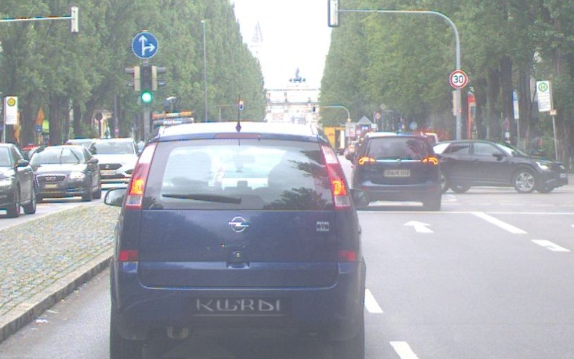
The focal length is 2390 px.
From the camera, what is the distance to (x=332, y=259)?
14.8 metres

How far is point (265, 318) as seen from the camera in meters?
14.6

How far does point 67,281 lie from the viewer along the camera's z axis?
22.6 meters

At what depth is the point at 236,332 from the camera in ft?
48.1

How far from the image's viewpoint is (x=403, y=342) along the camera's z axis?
705 inches

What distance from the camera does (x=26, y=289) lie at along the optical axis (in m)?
21.5

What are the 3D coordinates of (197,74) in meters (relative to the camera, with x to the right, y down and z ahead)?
(-2.05, -2.39, 54.60)

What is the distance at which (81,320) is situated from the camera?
63.7 feet

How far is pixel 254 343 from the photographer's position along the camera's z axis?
49.7 ft

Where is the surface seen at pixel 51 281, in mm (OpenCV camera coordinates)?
(-2228, 964, 22640)

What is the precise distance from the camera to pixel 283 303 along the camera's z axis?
14660 millimetres

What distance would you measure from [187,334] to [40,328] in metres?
3.70

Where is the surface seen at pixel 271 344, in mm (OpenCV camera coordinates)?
(-101, 1045, 15292)
